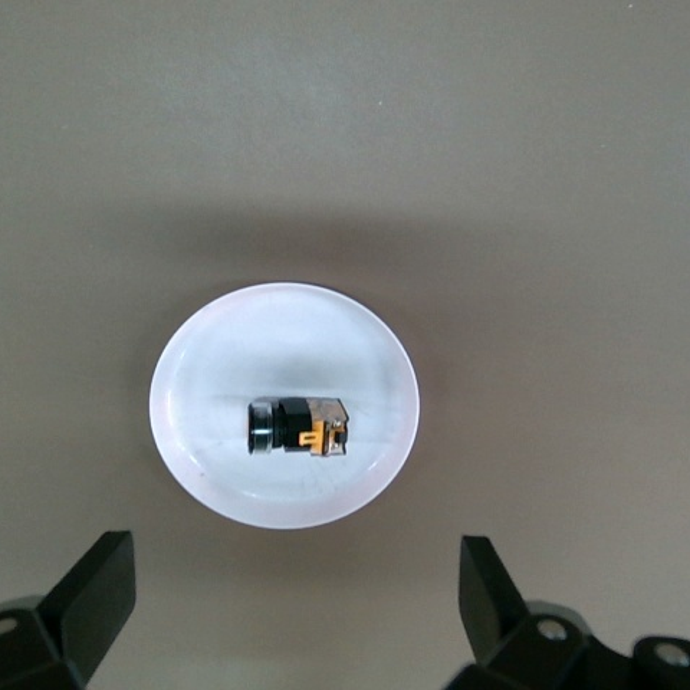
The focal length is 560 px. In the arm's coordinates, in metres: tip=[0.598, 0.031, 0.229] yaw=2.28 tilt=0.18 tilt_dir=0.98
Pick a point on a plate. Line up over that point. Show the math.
Plate: at (272, 338)
Spot straight below the gripper: (302, 338)
Offset right in the image ≈ -0.021 m
Offset up in the image ≈ 0.001 m
Image right, in the arm's axes = (cos(yaw), sin(yaw)) = (cos(2.28), sin(2.28)) = (-0.651, 0.759)
Image up, in the arm's axes = (-sin(yaw), cos(yaw)) = (-0.759, -0.651)
Move = offset right · image right + offset up · image up = -0.021 · (-0.651, 0.759) + 0.001 · (-0.759, -0.651) = (0.013, -0.017) m
Target = tip + move = (0.598, 0.031) + (0.013, -0.017) = (0.611, 0.014) m
Length of the move = √(0.013² + (-0.017)²) = 0.021 m
Lined up to begin with (within 0.02 m)? 0.021 ≥ 0.02, so no
